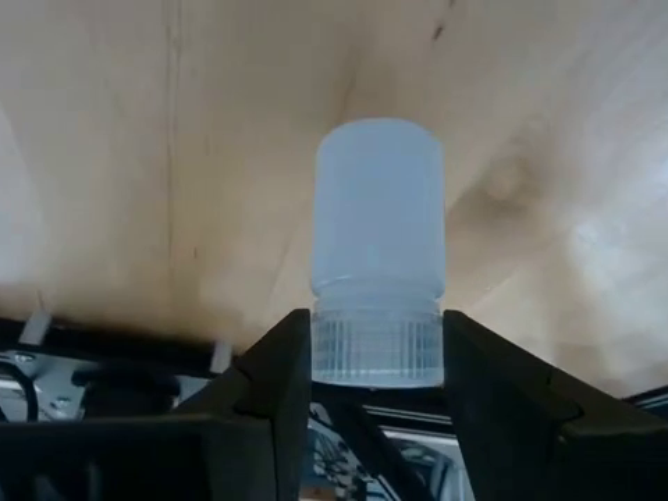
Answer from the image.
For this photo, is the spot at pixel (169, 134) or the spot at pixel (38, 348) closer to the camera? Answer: The spot at pixel (169, 134) is in front.
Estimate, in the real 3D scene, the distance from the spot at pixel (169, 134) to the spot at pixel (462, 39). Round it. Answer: The distance is about 3 inches.
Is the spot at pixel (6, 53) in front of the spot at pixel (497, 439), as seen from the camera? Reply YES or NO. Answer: NO.
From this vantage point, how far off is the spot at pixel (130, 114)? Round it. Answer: Its depth is about 5 inches.
